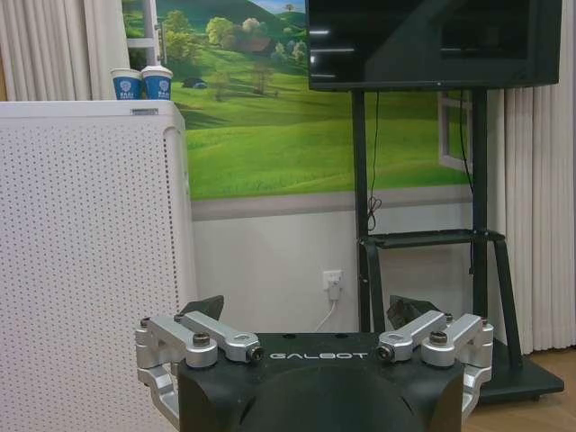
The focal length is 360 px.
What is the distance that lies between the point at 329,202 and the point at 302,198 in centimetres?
11.8

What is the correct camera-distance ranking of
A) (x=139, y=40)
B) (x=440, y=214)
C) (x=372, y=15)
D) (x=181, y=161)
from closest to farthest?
(x=181, y=161)
(x=372, y=15)
(x=139, y=40)
(x=440, y=214)

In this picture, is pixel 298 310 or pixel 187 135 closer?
pixel 187 135

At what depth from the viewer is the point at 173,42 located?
4.465 ft

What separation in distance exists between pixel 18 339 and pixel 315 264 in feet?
3.377

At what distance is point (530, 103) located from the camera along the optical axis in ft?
4.785

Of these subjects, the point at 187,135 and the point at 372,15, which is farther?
the point at 187,135

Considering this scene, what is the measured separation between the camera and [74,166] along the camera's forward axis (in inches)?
35.76

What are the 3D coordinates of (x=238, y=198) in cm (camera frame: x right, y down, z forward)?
(-20.9, -9.3, 145.3)

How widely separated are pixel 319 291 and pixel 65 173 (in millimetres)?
1042

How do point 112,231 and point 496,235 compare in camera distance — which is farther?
point 496,235

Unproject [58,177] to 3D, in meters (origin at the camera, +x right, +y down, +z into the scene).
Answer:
(-0.591, -0.112, 0.905)

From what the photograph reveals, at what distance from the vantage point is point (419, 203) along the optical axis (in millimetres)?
1578

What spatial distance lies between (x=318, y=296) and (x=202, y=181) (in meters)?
0.689

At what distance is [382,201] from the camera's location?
1.551 meters

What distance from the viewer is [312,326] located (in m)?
1.557

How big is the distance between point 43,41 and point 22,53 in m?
0.076

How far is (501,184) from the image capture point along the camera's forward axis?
4.835 ft

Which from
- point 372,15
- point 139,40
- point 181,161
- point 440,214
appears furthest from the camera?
point 440,214

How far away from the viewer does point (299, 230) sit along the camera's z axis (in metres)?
1.505

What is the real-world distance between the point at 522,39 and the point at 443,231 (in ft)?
2.537

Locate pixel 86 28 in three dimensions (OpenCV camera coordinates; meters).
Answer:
(-0.690, -0.658, 1.201)

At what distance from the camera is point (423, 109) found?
1539 millimetres
